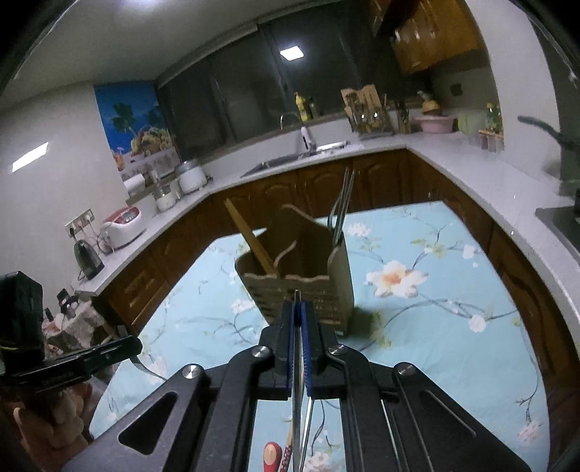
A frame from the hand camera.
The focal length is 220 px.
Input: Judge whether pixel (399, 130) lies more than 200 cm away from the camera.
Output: no
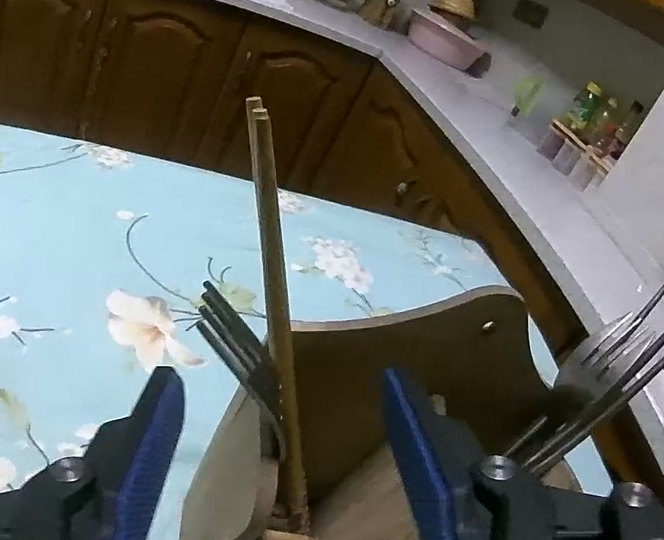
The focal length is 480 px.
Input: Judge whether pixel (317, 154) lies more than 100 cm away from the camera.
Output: yes
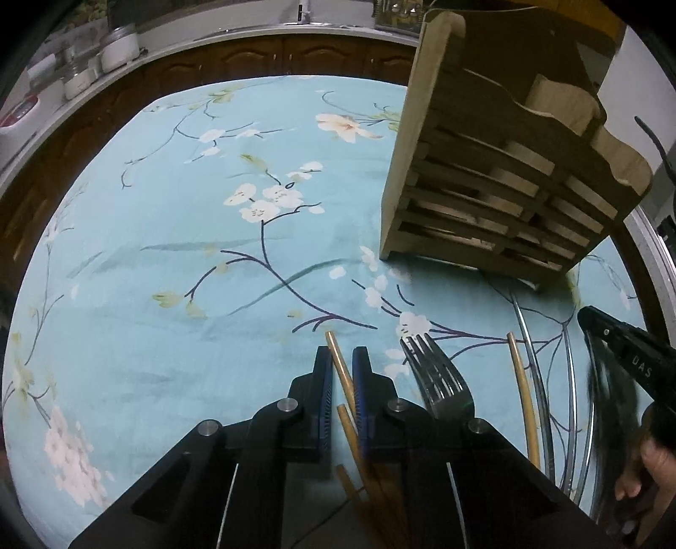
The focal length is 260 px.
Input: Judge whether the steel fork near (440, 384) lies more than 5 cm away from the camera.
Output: yes
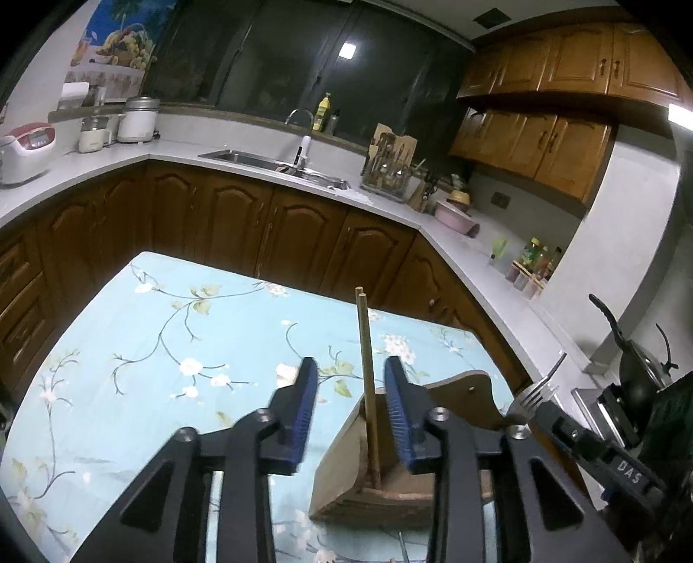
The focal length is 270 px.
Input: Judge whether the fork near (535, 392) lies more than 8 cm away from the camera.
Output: yes
